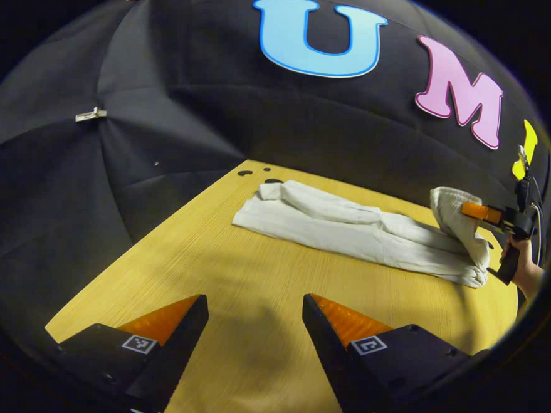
Find the real distance, not the image one, between the spot at <308, 66> and the spot at <328, 281>.
1: 30cm
2: 49cm

2

Work out how far the spot at <266, 170> is from the camera's viewpoint.
1: 58cm
2: 35cm

1

i need the depth for the spot at <328, 281>
1: 14cm
2: 28cm

2

